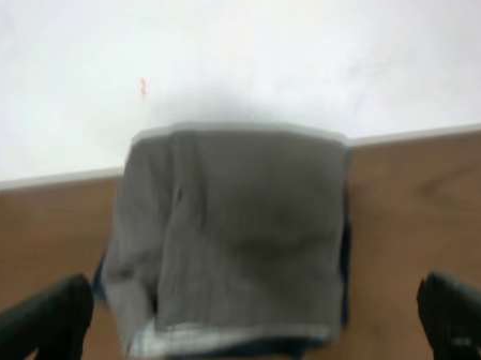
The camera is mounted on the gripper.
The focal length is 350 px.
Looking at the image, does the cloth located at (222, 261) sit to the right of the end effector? no
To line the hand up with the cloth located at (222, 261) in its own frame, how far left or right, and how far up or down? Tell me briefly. You'd move 3.8 centimeters left and 19.0 centimeters down.
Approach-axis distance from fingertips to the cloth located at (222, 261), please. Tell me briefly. Estimated 22.8 centimeters.
